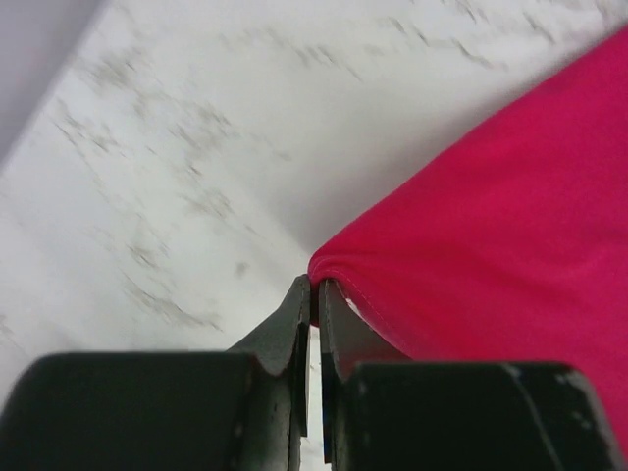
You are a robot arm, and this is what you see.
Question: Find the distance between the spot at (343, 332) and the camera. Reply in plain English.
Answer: The camera sees the spot at (343, 332) at a depth of 9.1 cm.

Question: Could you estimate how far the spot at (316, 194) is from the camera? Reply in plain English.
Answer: In camera coordinates, the spot at (316, 194) has a depth of 22.4 cm.

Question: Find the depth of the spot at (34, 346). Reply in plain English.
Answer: Along the camera's viewing axis, the spot at (34, 346) is 29.8 cm out.

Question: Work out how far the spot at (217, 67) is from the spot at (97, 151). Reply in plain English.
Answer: Straight-line distance, the spot at (217, 67) to the spot at (97, 151): 10.1 cm.

